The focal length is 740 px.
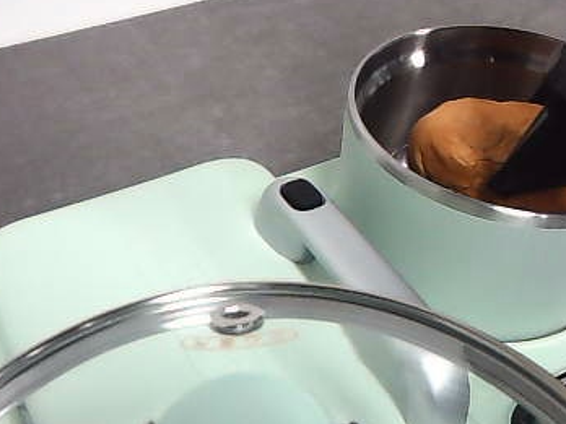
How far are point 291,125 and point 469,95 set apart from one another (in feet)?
0.609

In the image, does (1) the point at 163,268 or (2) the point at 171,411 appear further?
(1) the point at 163,268

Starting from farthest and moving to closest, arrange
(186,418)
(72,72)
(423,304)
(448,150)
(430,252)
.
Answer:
(72,72)
(448,150)
(430,252)
(423,304)
(186,418)

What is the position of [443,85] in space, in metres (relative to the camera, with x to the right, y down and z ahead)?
(0.089, -0.070, 0.426)

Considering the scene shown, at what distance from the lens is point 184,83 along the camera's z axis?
24.51 inches

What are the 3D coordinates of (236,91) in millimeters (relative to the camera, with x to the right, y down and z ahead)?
(-38, -99, 618)

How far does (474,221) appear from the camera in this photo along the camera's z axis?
0.321m

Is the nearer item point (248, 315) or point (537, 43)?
point (248, 315)

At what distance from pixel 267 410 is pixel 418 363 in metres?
0.179

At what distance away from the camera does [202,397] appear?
0.111m

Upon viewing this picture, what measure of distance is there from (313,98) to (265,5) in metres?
0.156

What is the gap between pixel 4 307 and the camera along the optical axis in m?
0.330

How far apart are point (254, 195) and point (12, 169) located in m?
0.224

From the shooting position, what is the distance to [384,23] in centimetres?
71.0

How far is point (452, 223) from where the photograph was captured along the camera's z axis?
326mm

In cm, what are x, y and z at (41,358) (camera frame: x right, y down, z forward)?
(-5.6, 3.4, 16.7)

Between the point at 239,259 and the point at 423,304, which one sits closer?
the point at 423,304

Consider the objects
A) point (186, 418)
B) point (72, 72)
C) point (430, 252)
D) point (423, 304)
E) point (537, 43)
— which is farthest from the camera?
point (72, 72)

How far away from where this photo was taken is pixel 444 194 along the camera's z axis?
321mm

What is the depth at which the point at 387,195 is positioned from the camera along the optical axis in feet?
1.127

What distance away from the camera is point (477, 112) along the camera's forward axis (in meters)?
0.381

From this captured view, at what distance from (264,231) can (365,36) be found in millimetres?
376

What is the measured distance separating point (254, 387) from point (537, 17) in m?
0.699
